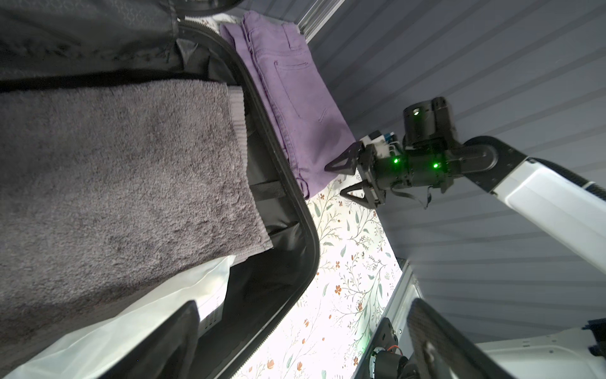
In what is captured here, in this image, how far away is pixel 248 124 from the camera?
0.956 ft

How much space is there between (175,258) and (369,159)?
31.7 cm

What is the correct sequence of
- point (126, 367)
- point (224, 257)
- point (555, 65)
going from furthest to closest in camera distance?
point (555, 65) > point (224, 257) > point (126, 367)

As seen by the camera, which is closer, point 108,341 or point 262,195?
point 108,341

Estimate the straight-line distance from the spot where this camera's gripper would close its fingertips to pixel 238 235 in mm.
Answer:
172

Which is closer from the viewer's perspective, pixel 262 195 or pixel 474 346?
pixel 474 346

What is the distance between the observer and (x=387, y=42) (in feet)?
1.718

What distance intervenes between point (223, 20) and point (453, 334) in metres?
0.537

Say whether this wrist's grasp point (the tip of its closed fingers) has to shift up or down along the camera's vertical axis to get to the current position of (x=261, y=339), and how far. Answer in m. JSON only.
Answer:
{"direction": "down", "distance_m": 0.086}

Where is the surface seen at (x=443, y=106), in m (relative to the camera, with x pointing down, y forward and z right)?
(-0.121, 0.331, 0.219)

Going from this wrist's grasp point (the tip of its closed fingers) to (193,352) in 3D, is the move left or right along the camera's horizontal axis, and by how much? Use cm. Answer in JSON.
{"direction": "left", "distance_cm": 4.6}

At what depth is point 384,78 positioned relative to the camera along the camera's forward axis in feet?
1.809

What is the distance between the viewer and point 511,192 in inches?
10.77

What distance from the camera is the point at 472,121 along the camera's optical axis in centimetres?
46.8

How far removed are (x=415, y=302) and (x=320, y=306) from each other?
13.64 inches

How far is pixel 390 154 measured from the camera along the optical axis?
1.325 ft

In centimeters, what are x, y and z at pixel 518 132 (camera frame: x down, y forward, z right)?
(-10.8, 42.7, 43.4)

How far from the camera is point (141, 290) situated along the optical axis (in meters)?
0.196

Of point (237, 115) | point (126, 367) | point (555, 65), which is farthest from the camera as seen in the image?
point (555, 65)

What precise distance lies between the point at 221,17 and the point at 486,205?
0.693 m

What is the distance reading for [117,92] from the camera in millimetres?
209

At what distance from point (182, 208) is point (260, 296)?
0.140 meters

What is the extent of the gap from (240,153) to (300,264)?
0.159m

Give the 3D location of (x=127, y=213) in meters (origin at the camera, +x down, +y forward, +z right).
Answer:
(0.021, 0.200, -0.166)

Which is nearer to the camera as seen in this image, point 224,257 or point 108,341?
point 108,341

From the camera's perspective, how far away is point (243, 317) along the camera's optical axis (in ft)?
0.809

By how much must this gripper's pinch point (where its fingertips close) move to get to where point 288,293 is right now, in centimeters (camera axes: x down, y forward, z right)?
(6.4, 15.8, -1.6)
